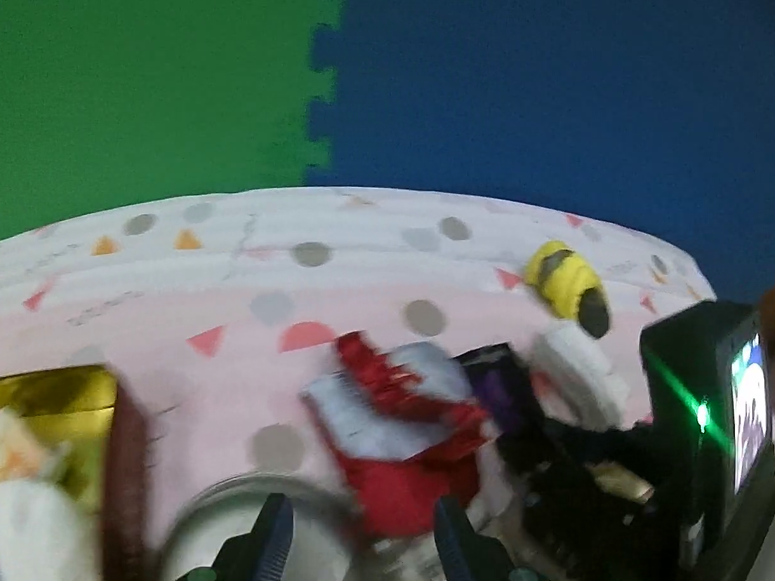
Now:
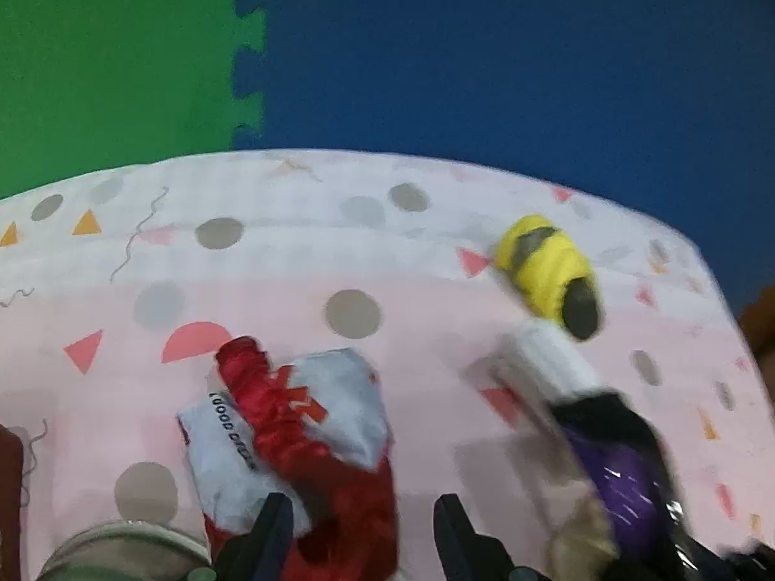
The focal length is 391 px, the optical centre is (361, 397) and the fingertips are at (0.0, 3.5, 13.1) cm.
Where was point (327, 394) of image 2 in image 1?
[423, 369]
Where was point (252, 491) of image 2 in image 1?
[379, 431]
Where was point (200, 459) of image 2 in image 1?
[332, 415]
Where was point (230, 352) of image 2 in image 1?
[347, 341]
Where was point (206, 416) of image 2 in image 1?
[331, 387]
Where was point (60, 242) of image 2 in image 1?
[162, 254]
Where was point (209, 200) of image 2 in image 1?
[296, 227]
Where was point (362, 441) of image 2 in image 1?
[454, 398]
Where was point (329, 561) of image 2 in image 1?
[435, 491]
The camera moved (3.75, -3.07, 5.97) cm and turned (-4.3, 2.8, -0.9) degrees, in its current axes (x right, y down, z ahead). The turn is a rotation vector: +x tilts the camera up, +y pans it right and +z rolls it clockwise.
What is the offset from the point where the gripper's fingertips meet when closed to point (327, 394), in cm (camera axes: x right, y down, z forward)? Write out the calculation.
In image 1: (423, 369)
Lens distortion: small
Corrected for the turn = (423, 369) rotated by (4.3, -2.8, 0.9) degrees = (405, 340)
Disparity in x = 405 − 327 = 78 px
Pixels from centre = 405 − 361 = 44 px
Depth = (focal length × move right − pixels from centre × move ahead) / disparity = (391 × 3.75 − 44 × 5.97) / 78 = (1466.25 − 262.68) / 78 = 1203.57 / 78 = 15.4 cm
Right of the camera = (x − centre x) × depth / focal length = (327 − 361) × 15.4 / 391 = -1.3 cm
Down from the camera = (y − centre y) × depth / focal length = (394 − 397) × 15.4 / 391 = -0.1 cm
Offset = (right, down, depth) − fingertips = (-1.3, -0.1, 15.4) − (0.0, 3.5, 13.1) = (-1.3, -3.6, 2.3) cm
If I closed now, would that point be between the fingertips? no
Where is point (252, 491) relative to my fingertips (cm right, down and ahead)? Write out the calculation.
In image 1: (379, 431)
Lens distortion: small
Corrected for the turn = (379, 431) rotated by (4.3, -2.8, 0.9) degrees = (360, 402)
Disparity in x = 360 − 252 = 108 px
Pixels from centre = 360 − 361 = -1 px
Depth = (focal length × move right − pixels from centre × move ahead) / disparity = (391 × 3.75 − (-1) × 5.97) / 108 = (1466.25 − (-5.97)) / 108 = 1472.22 / 108 = 13.6 cm
Right of the camera ≈ -4.0 cm
Down from the camera ≈ 3.4 cm
Offset = (right, down, depth) − fingertips = (-4.0, 3.4, 13.6) − (0.0, 3.5, 13.1) = (-4.0, -0.1, 0.5) cm
If I closed now, would that point be between the fingertips? maybe
